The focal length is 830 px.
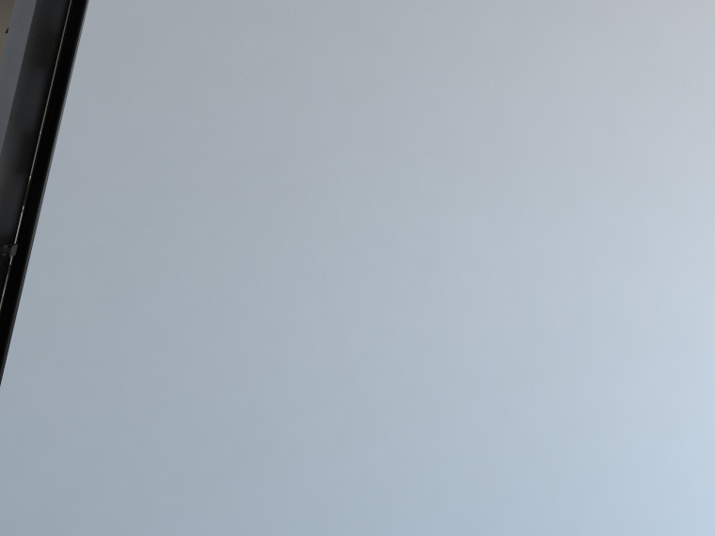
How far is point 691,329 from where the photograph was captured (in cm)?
181

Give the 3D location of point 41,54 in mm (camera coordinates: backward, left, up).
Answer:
(-2296, 829, 567)

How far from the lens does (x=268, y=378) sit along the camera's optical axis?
1518mm

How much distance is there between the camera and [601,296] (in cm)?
173

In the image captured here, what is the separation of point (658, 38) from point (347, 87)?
2.35 feet

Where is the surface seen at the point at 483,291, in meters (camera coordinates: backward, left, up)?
(-1.64, -0.25, -0.05)

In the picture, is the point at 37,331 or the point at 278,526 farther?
the point at 278,526

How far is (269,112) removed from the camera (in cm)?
149

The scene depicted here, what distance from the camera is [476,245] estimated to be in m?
1.63

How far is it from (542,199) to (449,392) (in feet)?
1.43

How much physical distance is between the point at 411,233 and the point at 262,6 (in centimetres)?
49

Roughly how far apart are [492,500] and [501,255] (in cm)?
50

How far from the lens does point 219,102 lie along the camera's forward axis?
4.80 feet

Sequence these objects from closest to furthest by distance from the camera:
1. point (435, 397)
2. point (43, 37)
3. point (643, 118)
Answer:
1. point (435, 397)
2. point (643, 118)
3. point (43, 37)

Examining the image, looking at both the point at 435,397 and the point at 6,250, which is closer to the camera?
the point at 435,397

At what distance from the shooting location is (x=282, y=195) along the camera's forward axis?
1.51 m

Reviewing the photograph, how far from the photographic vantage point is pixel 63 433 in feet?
4.66

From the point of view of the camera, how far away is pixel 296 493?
1.55m

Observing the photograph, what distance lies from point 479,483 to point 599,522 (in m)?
0.32

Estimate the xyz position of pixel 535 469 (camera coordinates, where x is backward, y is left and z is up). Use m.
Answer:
(-1.70, -0.37, -0.42)

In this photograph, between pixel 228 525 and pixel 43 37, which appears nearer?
pixel 228 525

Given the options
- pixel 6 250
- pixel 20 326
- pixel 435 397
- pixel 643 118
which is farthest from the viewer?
pixel 6 250

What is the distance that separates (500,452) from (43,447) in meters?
0.85
